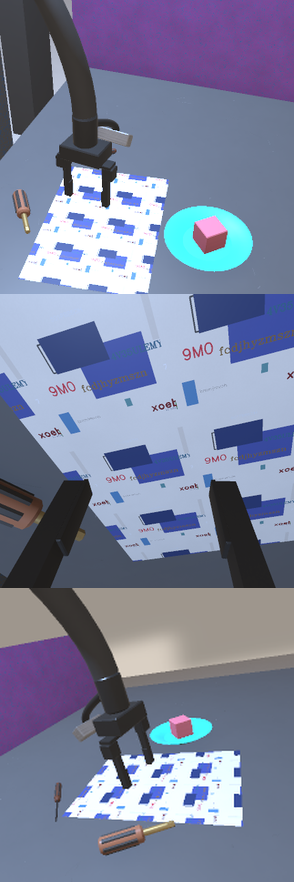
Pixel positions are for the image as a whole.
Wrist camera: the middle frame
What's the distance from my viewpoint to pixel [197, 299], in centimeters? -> The camera is 8.7 centimeters from pixel [197, 299].
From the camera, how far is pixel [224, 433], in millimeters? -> The depth is 131 millimeters.
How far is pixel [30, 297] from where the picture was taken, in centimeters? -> Around 9.2 centimeters.
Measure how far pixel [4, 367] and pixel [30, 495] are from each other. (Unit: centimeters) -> I get 10.3 centimeters.
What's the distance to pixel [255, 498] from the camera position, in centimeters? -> 17.0 centimeters.
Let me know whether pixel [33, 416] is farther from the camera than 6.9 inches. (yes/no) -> No
